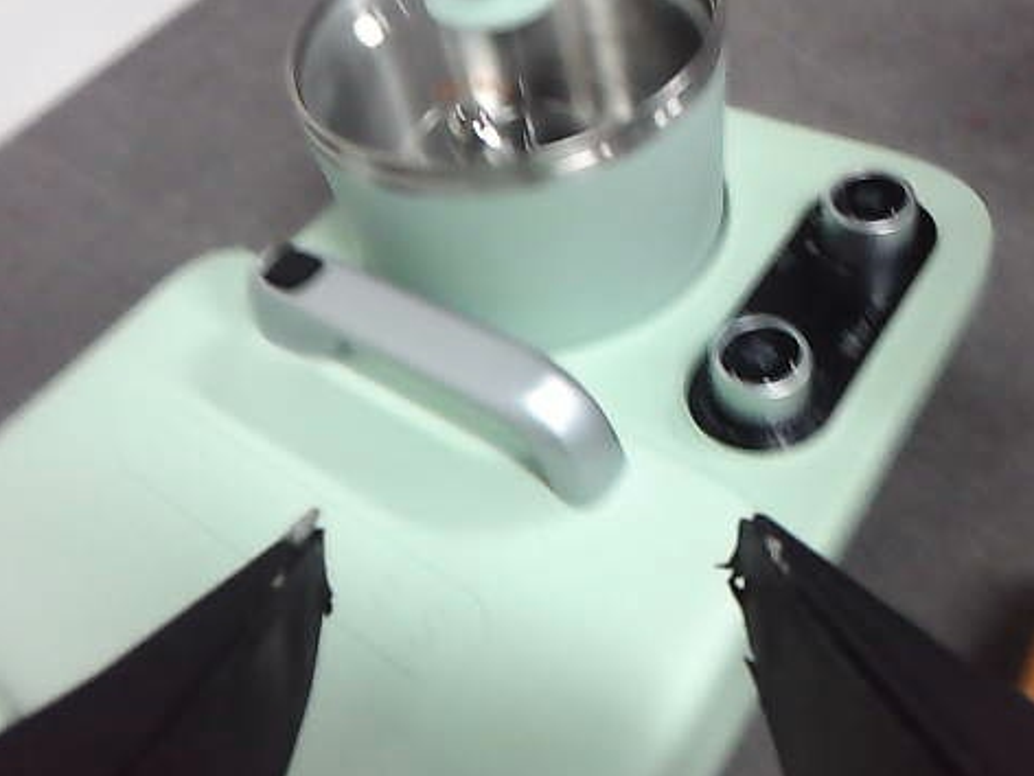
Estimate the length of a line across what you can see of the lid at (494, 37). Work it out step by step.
True size ~ 15.4 cm
Opposite edges: (299, 37), (719, 37)
Size in pixels = 719 - 299 = 420 px
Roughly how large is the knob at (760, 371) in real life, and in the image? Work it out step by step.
True size ~ 3.8 cm
Opposite edges: (760, 314), (760, 426)
Size in pixels = 426 - 314 = 112 px
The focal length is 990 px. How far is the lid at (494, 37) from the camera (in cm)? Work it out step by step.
Depth = focal length * true size / size in pixels = 990 * 15.4 / 420 = 36.3 cm
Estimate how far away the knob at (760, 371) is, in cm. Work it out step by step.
Depth = focal length * true size / size in pixels = 990 * 3.8 / 112 = 33.6 cm
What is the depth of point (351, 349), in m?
0.34
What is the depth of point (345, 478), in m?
0.31
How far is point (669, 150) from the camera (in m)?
0.33
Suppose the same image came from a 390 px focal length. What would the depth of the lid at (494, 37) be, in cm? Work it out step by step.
Depth = focal length * true size / size in pixels = 390 * 15.4 / 420 = 14.3 cm
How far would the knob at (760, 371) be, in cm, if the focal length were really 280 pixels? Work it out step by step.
Depth = focal length * true size / size in pixels = 280 * 3.8 / 112 = 9.5 cm
